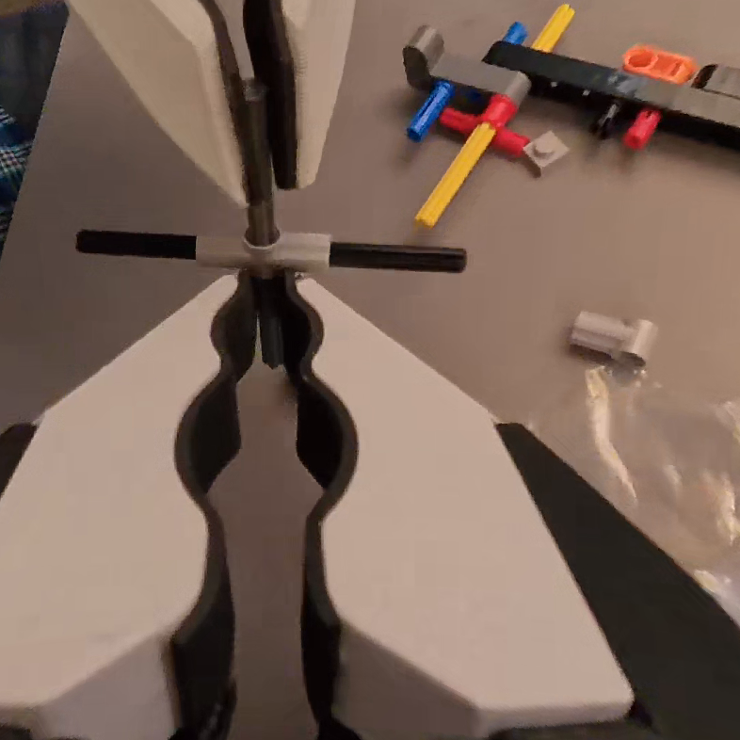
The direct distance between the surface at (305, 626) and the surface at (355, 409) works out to 3.0 cm.
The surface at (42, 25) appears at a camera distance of 29.2 cm.
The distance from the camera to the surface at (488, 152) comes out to 19.7 cm.
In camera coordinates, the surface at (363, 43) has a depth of 22.1 cm.
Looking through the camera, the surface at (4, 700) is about 6.0 cm away.
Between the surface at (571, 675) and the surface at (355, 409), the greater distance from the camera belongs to the surface at (355, 409).
